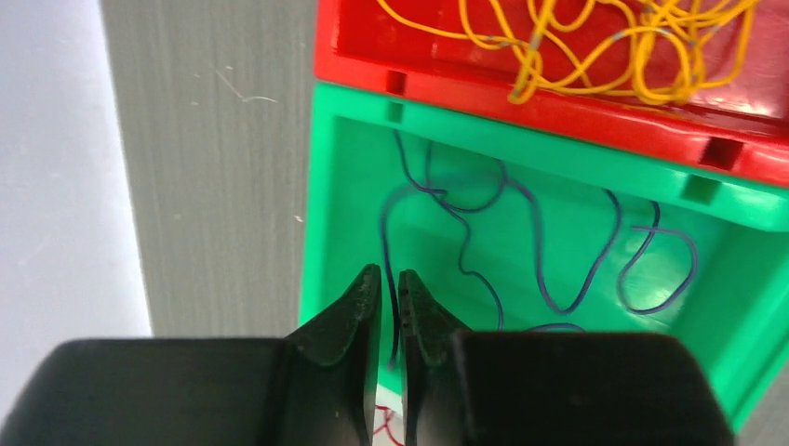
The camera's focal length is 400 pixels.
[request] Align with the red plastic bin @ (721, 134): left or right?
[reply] right
